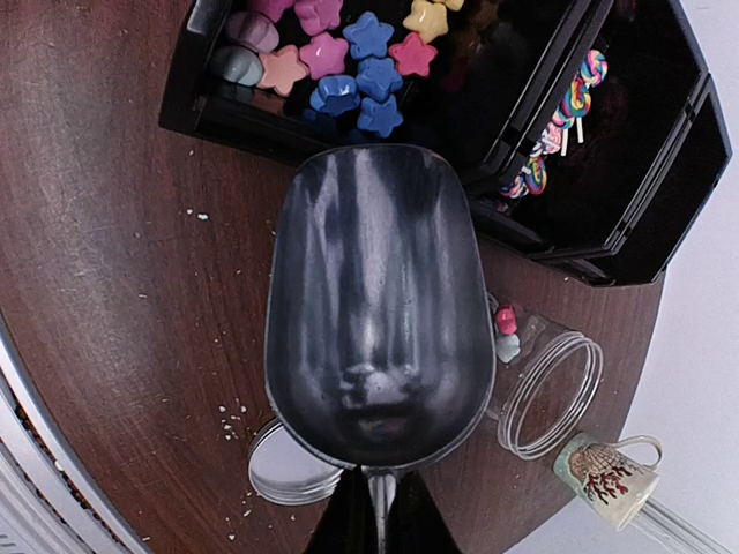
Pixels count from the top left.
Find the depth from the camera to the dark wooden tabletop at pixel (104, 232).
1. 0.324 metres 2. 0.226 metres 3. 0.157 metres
3. 0.157 metres
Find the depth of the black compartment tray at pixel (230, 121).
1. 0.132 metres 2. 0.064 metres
1. 0.132 metres
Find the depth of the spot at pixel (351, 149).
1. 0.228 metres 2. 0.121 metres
2. 0.121 metres
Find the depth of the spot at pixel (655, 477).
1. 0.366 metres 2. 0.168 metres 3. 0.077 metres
1. 0.366 metres
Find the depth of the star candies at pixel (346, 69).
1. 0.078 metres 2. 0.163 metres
2. 0.163 metres
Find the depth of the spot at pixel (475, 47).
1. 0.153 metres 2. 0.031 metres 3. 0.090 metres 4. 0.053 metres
1. 0.153 metres
